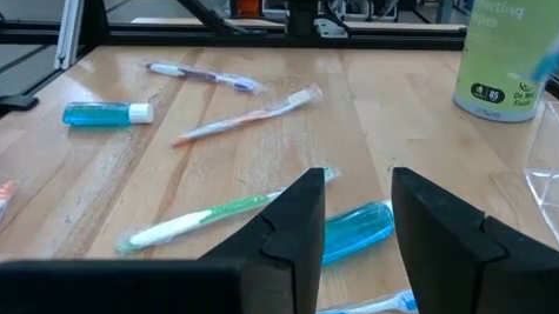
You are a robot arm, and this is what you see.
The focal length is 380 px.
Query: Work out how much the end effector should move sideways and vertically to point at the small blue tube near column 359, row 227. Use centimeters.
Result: Right 1.8 cm; down 12.5 cm
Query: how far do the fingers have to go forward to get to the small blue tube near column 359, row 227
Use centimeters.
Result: 14.8 cm
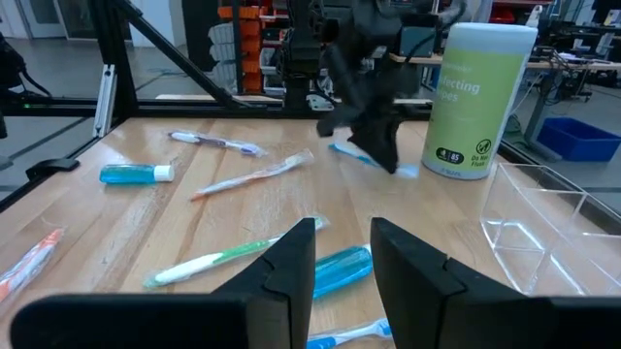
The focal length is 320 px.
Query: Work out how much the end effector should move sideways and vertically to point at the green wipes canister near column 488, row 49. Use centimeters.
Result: Right 20.8 cm; up 6.7 cm
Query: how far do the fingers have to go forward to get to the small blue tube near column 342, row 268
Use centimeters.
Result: 14.6 cm
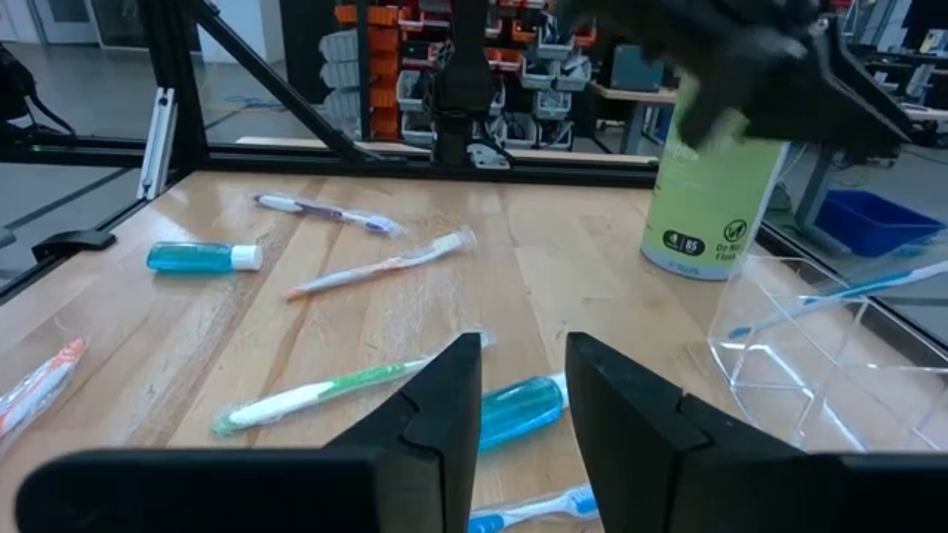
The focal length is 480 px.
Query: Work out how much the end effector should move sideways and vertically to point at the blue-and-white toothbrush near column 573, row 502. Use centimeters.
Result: Right 3.9 cm; down 14.5 cm
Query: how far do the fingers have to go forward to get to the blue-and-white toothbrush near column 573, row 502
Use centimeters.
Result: 9.5 cm
